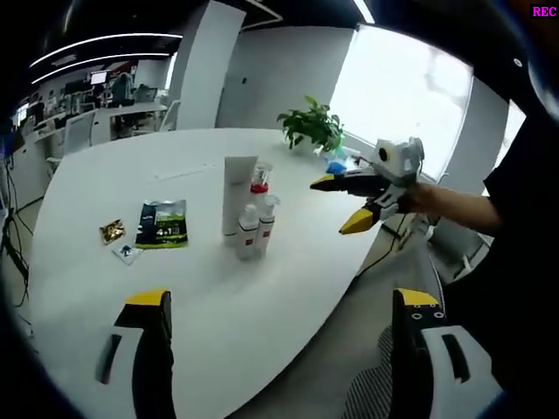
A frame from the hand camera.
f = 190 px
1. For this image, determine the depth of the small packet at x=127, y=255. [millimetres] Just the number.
252
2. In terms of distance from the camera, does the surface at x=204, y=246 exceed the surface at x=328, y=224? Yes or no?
No
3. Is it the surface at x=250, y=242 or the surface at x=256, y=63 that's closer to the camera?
surface at x=250, y=242
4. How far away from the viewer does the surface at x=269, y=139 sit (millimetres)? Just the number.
1227
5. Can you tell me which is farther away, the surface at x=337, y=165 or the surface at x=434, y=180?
surface at x=434, y=180
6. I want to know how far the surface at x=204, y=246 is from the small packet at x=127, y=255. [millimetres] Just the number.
169
